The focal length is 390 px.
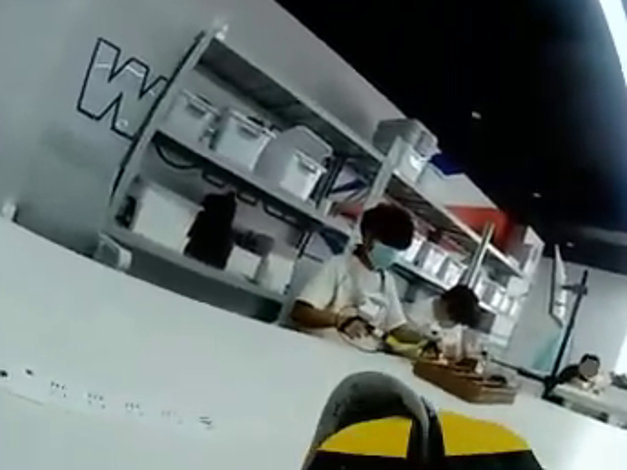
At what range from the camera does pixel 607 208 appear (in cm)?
340.9

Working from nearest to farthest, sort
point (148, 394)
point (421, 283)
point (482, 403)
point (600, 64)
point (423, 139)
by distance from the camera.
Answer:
point (148, 394) < point (482, 403) < point (600, 64) < point (423, 139) < point (421, 283)

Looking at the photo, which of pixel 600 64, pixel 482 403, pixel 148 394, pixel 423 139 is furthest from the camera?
pixel 423 139

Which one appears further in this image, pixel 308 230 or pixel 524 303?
pixel 524 303

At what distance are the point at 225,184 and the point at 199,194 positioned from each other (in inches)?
7.83

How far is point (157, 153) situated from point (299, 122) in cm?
100.8

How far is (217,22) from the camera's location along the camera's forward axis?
183.4 centimetres

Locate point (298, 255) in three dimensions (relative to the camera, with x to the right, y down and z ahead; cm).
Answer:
(-12.2, 16.0, 299.4)

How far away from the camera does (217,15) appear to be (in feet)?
7.834

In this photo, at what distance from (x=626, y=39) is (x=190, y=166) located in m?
2.710

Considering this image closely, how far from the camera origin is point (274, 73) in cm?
210.0

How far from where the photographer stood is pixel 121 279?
79.8 cm

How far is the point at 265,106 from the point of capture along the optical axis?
8.568 feet

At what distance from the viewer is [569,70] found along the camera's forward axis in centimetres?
205.6

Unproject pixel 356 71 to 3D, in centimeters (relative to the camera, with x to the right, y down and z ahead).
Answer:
(31.5, -142.5, 316.3)

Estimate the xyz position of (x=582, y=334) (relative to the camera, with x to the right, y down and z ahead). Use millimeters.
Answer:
(3925, 1528, 4591)

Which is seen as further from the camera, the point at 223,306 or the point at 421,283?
the point at 421,283

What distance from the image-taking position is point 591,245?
4.541m

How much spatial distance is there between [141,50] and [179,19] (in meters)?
0.335

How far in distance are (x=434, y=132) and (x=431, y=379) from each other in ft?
10.023

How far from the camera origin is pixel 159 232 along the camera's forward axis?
2094mm

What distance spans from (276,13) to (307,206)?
5.203 feet

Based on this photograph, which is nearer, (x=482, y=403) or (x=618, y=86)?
(x=482, y=403)
